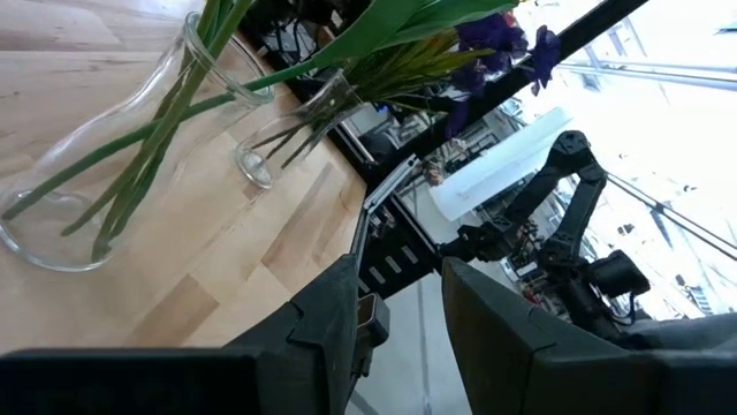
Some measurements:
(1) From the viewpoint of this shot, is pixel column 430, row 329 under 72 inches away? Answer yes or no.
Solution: No.
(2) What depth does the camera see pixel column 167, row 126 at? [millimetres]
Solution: 166 millimetres.
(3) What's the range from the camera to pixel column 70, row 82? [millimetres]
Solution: 268 millimetres.
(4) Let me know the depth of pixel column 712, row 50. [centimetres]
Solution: 330.3 centimetres.
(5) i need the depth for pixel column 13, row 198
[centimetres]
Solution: 18.2 centimetres.
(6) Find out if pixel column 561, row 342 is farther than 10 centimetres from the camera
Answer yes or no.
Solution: No.
